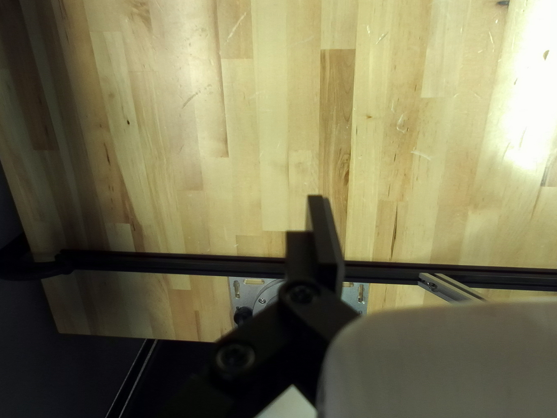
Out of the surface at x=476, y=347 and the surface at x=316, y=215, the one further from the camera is the surface at x=316, y=215.
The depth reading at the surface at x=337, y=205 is 52 centimetres.
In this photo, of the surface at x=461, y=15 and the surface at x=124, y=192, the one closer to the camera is the surface at x=461, y=15.
